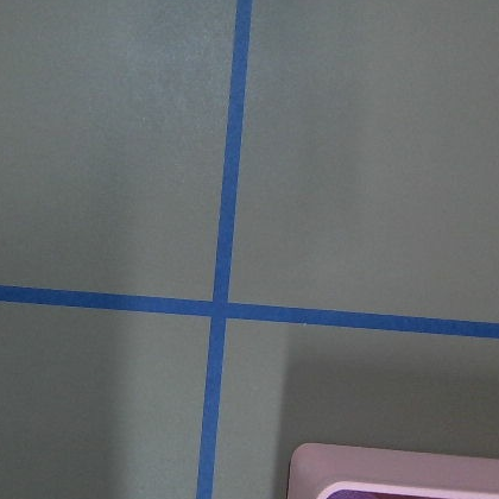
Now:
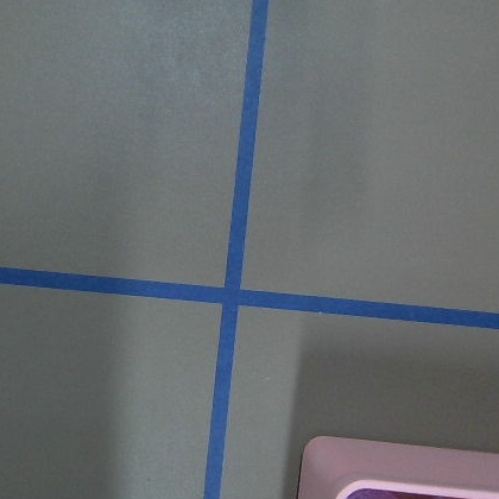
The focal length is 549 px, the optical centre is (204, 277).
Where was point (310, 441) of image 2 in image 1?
[297, 448]
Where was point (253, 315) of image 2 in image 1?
[241, 327]
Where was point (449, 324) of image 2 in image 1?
[429, 333]
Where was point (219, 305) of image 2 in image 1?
[207, 318]
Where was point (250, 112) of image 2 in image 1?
[234, 134]
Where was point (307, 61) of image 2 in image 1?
[287, 86]
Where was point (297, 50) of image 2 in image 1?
[278, 76]
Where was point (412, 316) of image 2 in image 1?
[394, 326]
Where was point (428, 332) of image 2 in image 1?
[409, 341]
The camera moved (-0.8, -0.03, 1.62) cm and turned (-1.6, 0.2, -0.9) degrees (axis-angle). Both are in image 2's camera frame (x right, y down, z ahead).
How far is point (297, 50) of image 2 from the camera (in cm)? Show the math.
Same point in image 1: (278, 76)
Lens distortion: small
With the camera's turn undone = (278, 76) rotated by (1.6, -0.2, 0.9) degrees = (280, 60)
Shift in x = 280 − 297 = -17 px
Pixels from centre = 280 − 204 = 76 px
Depth = (focal length × move right − pixels from centre × move ahead) / shift = (549 × (-0.8) − 76 × 1.62) / (-17) = (-439.2 − 123.12) / (-17) = -562.32 / (-17) = 33.1 cm
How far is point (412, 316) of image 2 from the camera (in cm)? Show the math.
Same point in image 1: (394, 326)
Lens distortion: small
With the camera's turn undone = (394, 326) rotated by (1.6, -0.2, 0.9) degrees = (391, 313)
Shift in x = 391 − 412 = -21 px
Pixels from centre = 391 − 204 = 187 px
Depth = (focal length × move right − pixels from centre × move ahead) / shift = (549 × (-0.8) − 187 × 1.62) / (-21) = (-439.2 − 302.94) / (-21) = -742.14 / (-21) = 35.3 cm
